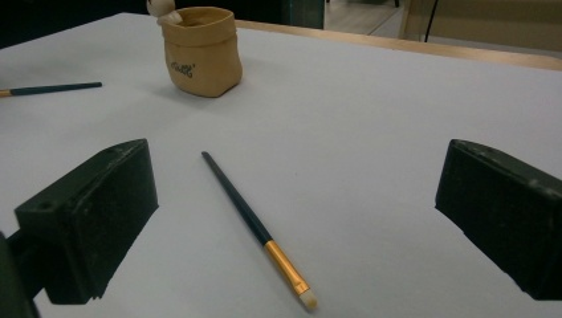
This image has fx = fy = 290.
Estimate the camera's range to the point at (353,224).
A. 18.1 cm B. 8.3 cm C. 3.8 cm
A

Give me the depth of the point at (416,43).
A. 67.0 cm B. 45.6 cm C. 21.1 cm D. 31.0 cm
B

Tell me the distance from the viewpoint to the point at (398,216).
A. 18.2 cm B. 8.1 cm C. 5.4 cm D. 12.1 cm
A

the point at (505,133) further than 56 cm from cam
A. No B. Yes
A

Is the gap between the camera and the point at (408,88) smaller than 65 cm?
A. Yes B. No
A

